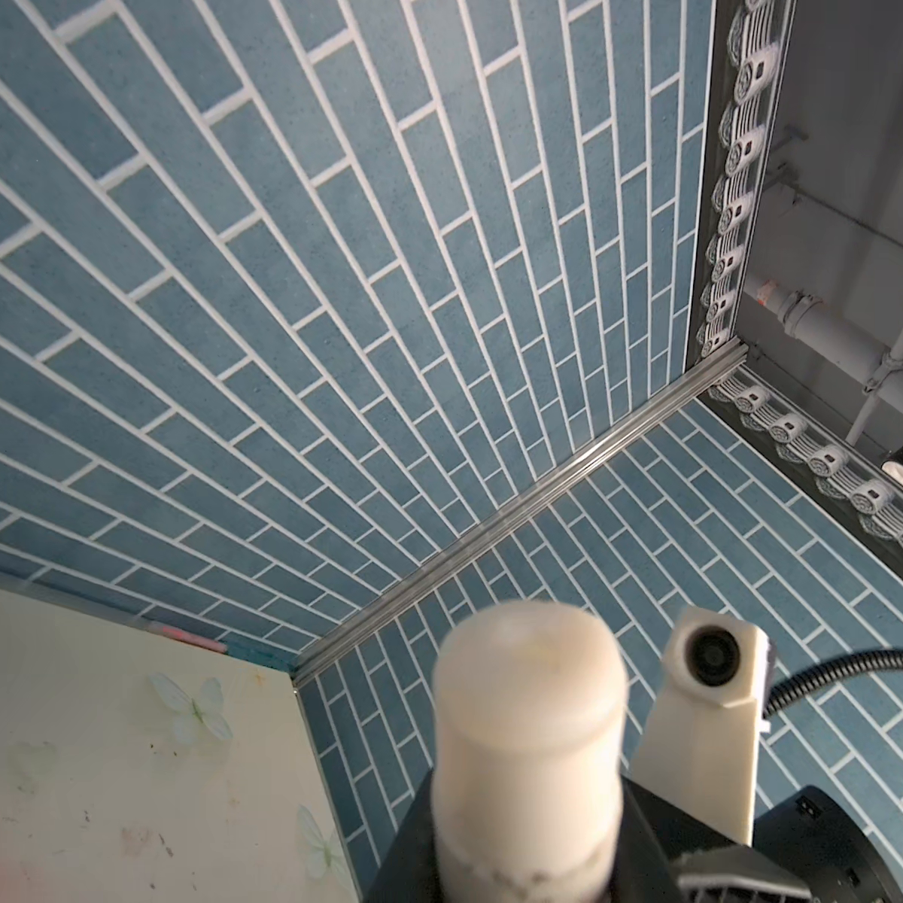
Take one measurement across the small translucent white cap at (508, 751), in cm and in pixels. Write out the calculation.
Real size: about 2.2 cm
Edge pixels: (436, 750), (619, 753)
Apparent size = sqrt((619 - 436)^2 + (753 - 750)^2) = 183 px
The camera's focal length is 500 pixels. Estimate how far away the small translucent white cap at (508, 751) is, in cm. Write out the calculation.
Distance from the camera = focal length * real size / apparent size = 500 * 2.2 / 183 = 6.0 cm
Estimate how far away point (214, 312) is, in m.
0.43
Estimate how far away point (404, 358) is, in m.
0.56
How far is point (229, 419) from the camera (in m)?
0.50
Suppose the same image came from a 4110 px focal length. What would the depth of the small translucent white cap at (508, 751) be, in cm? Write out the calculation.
Distance from the camera = focal length * real size / apparent size = 4110 * 2.2 / 183 = 49.4 cm
